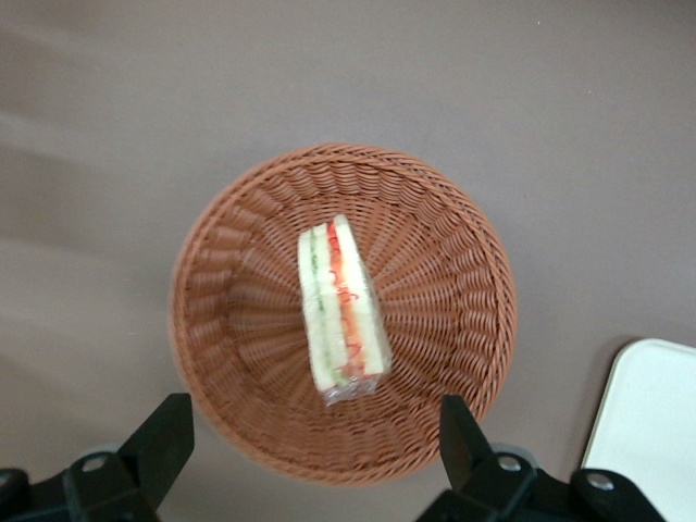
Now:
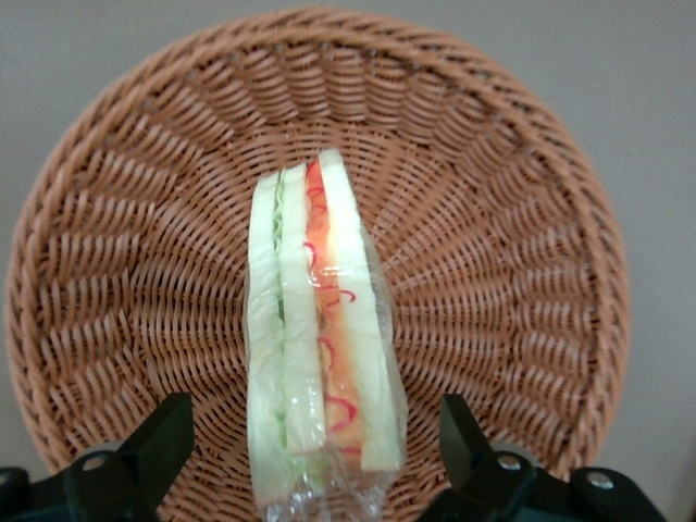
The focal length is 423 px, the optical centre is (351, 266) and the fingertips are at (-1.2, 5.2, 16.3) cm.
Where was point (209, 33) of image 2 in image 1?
[271, 161]
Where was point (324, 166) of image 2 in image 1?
[337, 225]
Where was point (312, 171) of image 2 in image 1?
[330, 228]
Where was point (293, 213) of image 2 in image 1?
[322, 254]
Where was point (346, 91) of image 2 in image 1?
[346, 180]
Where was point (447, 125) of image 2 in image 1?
[405, 195]
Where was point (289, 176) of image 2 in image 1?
[318, 232]
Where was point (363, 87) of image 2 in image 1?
[356, 178]
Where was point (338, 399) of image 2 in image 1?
[352, 344]
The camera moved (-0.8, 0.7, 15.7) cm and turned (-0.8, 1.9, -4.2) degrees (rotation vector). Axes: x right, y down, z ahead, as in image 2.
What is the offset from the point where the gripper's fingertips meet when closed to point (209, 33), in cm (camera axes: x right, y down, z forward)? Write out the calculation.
Match in image 1: (271, 161)
Lens distortion: small
Corrected for the turn = (271, 161) rotated by (0.8, -1.9, 4.2) degrees = (264, 148)
Parallax in y = 148 − 33 = 115 px
Pixels from centre = 148 − 266 = -118 px
Depth = (focal length × move down − pixels from centre × move ahead) / parallax = (423 × 0.7 − (-118) × 15.7) / 115 = (296.1 − (-1852.6)) / 115 = 2148.7 / 115 = 18.7 cm
Right of the camera = (x − centre x) × depth / focal length = (209 − 351) × 18.7 / 423 = -6.3 cm
Down from the camera = (y − centre y) × depth / focal length = (33 − 266) × 18.7 / 423 = -10.3 cm
Offset = (right, down, depth) − fingertips = (-6.3, -10.3, 18.7) − (-1.2, 5.2, 16.3) = (-5.1, -15.5, 2.4) cm
Between the fingers? no
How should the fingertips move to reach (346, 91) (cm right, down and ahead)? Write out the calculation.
Match in image 1: (346, 180)
Lens distortion: small
Corrected for the turn = (346, 180) rotated by (0.8, -1.9, 4.2) degrees = (338, 173)
Parallax in y = 173 − 91 = 82 px
Pixels from centre = 173 − 266 = -93 px
Depth = (focal length × move down − pixels from centre × move ahead) / parallax = (423 × 0.7 − (-93) × 15.7) / 82 = (296.1 − (-1460.1)) / 82 = 1756.2 / 82 = 21.4 cm
Right of the camera = (x − centre x) × depth / focal length = (346 − 351) × 21.4 / 423 = -0.3 cm
Down from the camera = (y − centre y) × depth / focal length = (91 − 266) × 21.4 / 423 = -8.9 cm
Offset = (right, down, depth) − fingertips = (-0.3, -8.9, 21.4) − (-1.2, 5.2, 16.3) = (0.9, -14.1, 5.1) cm
Between the fingers? no
